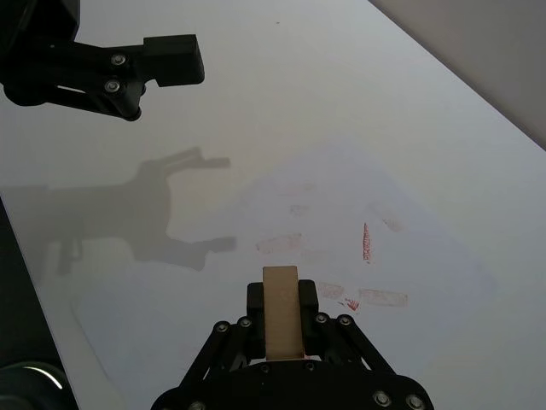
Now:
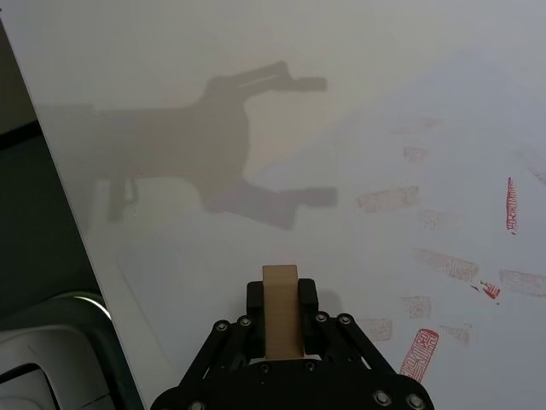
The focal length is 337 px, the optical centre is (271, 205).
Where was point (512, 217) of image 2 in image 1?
[367, 251]
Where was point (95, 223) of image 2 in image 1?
[47, 277]
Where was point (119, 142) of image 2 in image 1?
[70, 212]
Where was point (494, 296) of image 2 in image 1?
[355, 308]
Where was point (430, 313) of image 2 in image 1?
hidden
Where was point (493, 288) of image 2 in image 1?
[354, 302]
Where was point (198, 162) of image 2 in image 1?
[133, 224]
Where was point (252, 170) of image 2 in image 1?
[176, 228]
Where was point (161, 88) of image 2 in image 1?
[105, 169]
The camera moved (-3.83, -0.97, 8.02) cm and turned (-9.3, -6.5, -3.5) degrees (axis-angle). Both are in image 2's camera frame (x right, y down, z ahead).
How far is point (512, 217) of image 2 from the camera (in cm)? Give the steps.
In image 1: (367, 251)
Lens distortion: small
Without the rotation = (367, 251) rotated by (9.3, 6.5, 3.5) degrees = (407, 204)
Disparity in x = 407 - 512 = -105 px
Pixels from centre = 407 - 271 = 136 px
Depth = (focal length * move right - pixels from centre * move ahead) / disparity = (337 * (-3.83) - 136 * 8.02) / (-105) = (-1290.71 - 1090.72) / (-105) = -2381.43 / (-105) = 22.7 cm
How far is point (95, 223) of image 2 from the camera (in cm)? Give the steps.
In image 1: (47, 277)
Lens distortion: small
Without the rotation = (47, 277) rotated by (9.3, 6.5, 3.5) degrees = (100, 207)
Disparity in y = 207 - 223 = -16 px
Pixels from centre = 207 - 205 = 2 px
Depth = (focal length * move down - pixels from centre * move ahead) / disparity = (337 * (-0.97) - 2 * 8.02) / (-16) = (-326.89 - 16.04) / (-16) = -342.93 / (-16) = 21.4 cm
